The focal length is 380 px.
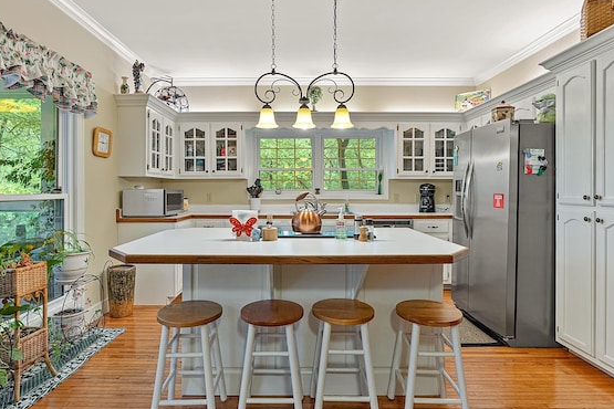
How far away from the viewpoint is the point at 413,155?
15.5ft

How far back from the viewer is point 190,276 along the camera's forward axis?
6.72ft

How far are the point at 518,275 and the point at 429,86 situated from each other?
2.90m

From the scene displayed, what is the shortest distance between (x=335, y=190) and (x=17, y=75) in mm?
3585

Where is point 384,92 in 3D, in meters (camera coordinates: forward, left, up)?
(4.87, -1.00, 1.45)

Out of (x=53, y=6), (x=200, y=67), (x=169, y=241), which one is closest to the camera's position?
(x=169, y=241)

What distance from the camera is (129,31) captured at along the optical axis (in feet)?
11.3

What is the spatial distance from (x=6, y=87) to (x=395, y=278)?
2579mm

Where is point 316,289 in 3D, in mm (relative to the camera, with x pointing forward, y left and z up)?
(2073, -55, -467)

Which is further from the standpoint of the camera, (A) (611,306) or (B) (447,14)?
(B) (447,14)

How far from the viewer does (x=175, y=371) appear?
1.99m

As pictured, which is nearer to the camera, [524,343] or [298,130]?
[524,343]

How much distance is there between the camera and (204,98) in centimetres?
484

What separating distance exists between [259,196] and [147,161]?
1458 millimetres

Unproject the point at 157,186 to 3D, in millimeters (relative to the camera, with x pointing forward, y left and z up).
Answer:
(4692, 1861, 226)

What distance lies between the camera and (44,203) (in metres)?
2.88

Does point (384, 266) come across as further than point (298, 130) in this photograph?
No

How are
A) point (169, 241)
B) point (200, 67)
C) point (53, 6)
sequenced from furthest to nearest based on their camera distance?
point (200, 67) → point (53, 6) → point (169, 241)

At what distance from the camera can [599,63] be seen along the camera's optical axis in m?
2.31

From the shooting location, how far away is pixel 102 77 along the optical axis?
354cm

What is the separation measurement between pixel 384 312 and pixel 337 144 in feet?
11.0

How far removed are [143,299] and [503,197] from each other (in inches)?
136

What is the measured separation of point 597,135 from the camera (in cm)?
232
